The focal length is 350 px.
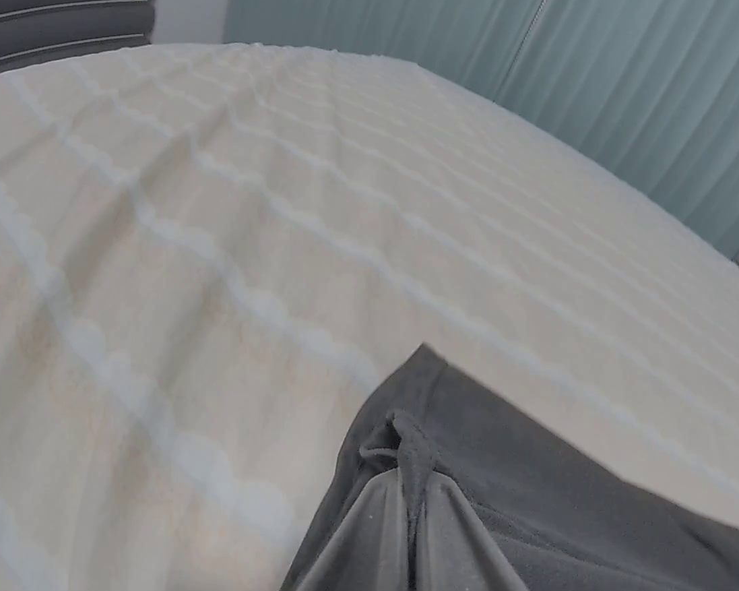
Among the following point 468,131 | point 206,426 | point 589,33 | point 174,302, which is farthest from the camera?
point 589,33

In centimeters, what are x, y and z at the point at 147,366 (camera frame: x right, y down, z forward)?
(-9.4, 2.9, 13.5)

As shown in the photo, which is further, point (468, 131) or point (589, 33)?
point (589, 33)

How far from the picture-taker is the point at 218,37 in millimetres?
1793

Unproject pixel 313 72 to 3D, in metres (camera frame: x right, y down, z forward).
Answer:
(-0.109, -0.405, 0.573)

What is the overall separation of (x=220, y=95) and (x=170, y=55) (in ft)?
0.635

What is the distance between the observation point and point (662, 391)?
0.226m

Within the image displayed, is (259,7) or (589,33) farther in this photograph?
(259,7)

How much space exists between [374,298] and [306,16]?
195.6cm

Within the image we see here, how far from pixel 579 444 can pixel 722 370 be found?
1.063 ft

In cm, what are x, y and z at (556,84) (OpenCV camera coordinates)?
(74.4, -87.2, 116.8)

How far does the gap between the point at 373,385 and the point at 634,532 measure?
0.536 ft

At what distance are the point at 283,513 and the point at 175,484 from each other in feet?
0.131

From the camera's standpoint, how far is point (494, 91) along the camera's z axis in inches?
51.32

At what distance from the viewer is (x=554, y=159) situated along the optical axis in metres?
0.696

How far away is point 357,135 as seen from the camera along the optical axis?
39.0 centimetres

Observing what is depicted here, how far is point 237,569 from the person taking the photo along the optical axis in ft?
0.311

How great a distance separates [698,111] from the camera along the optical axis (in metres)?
0.916

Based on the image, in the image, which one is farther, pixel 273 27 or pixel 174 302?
pixel 273 27

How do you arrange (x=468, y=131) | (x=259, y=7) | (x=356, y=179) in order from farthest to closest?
1. (x=259, y=7)
2. (x=468, y=131)
3. (x=356, y=179)

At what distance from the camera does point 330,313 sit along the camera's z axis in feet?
0.620

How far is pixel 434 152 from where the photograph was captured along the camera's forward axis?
42.7 cm

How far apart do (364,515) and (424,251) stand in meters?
0.211
